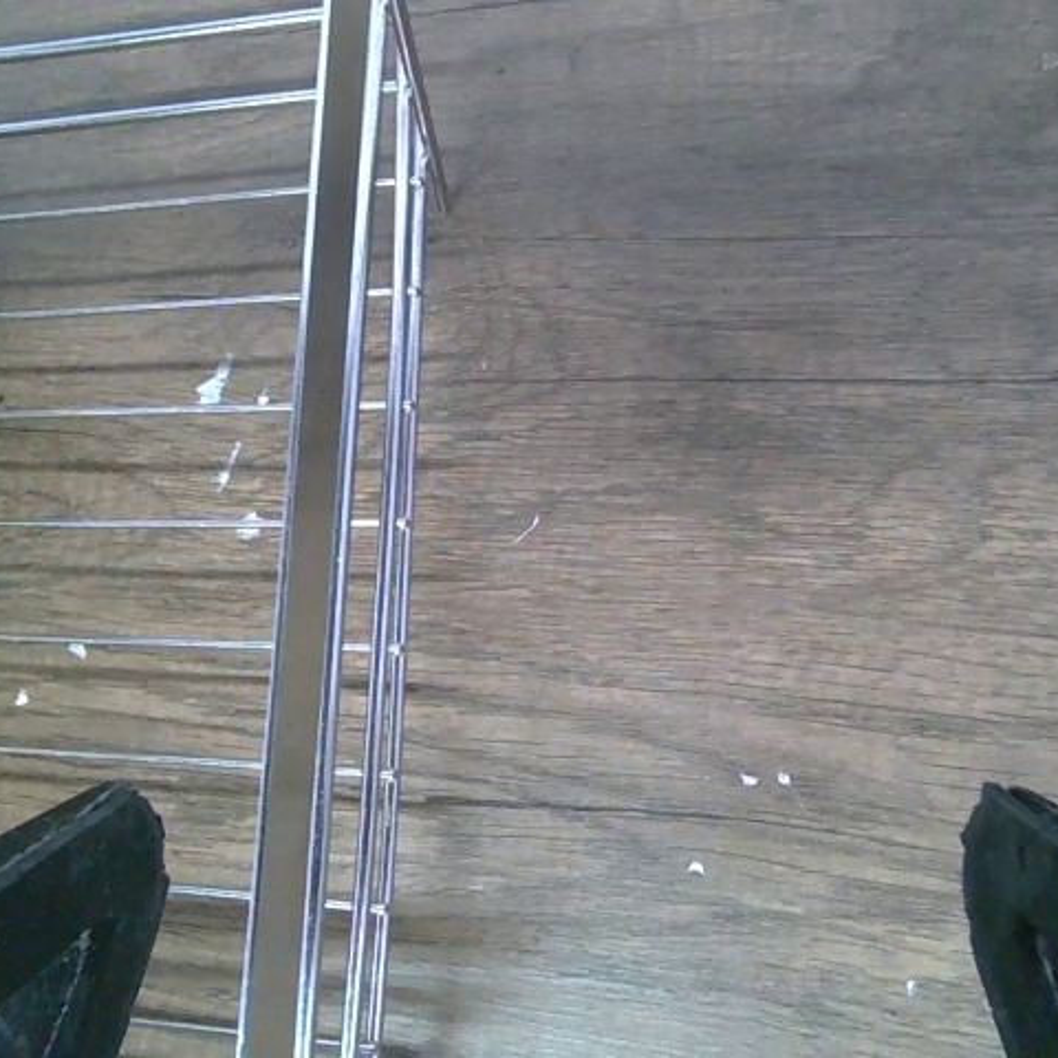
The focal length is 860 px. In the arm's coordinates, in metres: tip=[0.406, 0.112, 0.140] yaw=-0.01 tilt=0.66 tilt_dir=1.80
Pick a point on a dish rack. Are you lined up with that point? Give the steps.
Dish rack: pixel (316, 904)
Where the gripper would land if lowered vertically: (651, 765)
Offset right in the image ≈ -0.038 m
Offset up in the image ≈ -0.013 m
Image right, in the arm's axes = (cos(yaw), sin(yaw)) = (cos(-0.01), sin(-0.01)) = (1.000, -0.010)
Image up, in the arm's axes = (-sin(yaw), cos(yaw)) = (0.010, 1.000)
Move = offset right × image right + offset up × image up = -0.038 × (1.000, -0.010) + (-0.013) × (0.010, 1.000) = (-0.038, -0.013) m
New position = tip + move = (0.406, 0.112) + (-0.038, -0.013) = (0.368, 0.099) m
Distance to move = √((-0.038)² + (-0.013)²) = 0.040 m
Lined up (within 0.02 m)? 0.040 ≥ 0.02, so no
